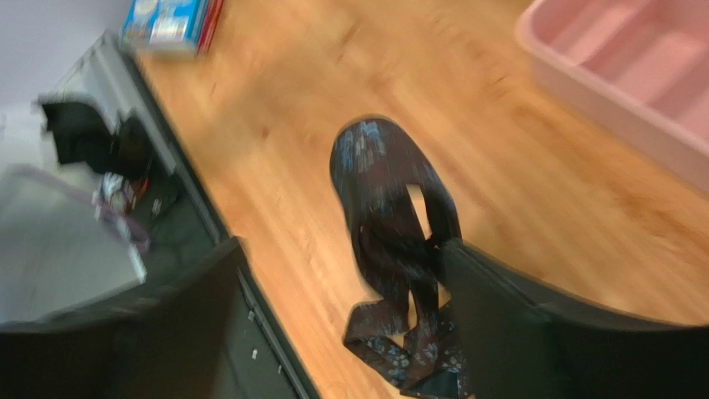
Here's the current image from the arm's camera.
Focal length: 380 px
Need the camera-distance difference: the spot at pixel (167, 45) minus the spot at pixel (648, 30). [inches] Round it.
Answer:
9 inches
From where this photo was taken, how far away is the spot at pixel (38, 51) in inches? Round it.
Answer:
27 inches
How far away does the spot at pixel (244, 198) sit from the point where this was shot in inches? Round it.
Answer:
20 inches
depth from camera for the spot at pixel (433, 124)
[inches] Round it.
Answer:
17 inches
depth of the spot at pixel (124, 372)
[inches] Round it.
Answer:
3 inches
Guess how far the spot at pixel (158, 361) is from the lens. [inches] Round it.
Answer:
3 inches
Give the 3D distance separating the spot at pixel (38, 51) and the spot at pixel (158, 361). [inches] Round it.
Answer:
34 inches
